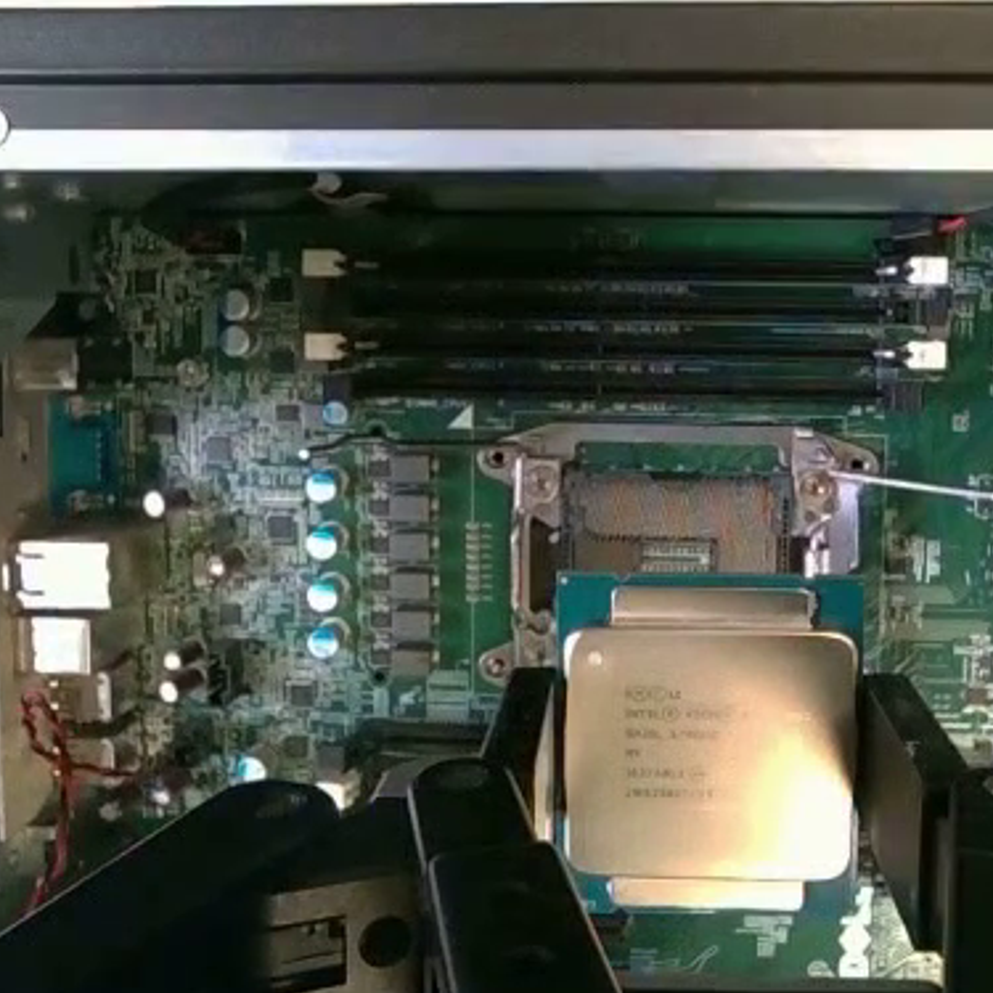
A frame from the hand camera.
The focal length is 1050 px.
Is the small square silver-topped cpu wider than 2 in in width? Answer in JSON.
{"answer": false}
Looking at this image, is the green printed motherboard at (332,387) placed to the right or the left of the small square silver-topped cpu? Answer in JSON.
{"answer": "left"}
Using the small square silver-topped cpu as the baseline, is the green printed motherboard at (332,387) closer to the camera or farther from it? Answer in JSON.
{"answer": "farther"}
The green printed motherboard at (332,387) stays where it is. Does the small square silver-topped cpu need to move up or down in the image to get there? Answer in JSON.
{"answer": "up"}
